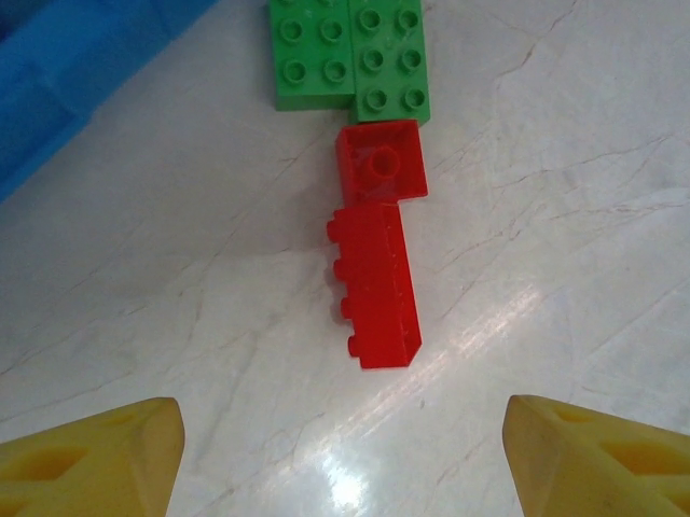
Q1. Suppose you tipped the photo onto its side so its top edge faced right. Which of the long red lego seen at (377, 284) or the small upturned red lego seen at (381, 162) would sit nearer the right edge?
A1. the small upturned red lego

Q2. If this image were a map with north pointing down, which of the long red lego seen at (377, 284) or the small upturned red lego seen at (381, 162) would lie further north?
A2. the long red lego

